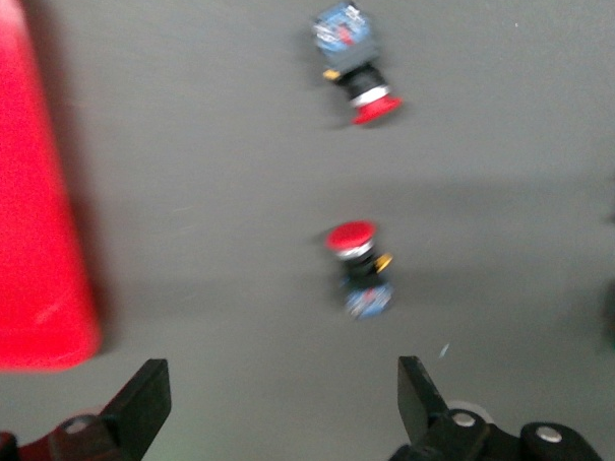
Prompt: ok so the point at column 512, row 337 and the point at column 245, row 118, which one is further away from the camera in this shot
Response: The point at column 512, row 337

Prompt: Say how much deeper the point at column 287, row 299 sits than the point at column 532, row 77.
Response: About 6.6 cm

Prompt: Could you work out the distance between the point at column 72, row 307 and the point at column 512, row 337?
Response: About 40.9 cm

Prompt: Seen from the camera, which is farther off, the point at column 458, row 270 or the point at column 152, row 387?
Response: The point at column 458, row 270

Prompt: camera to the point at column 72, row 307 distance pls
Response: About 35.5 cm

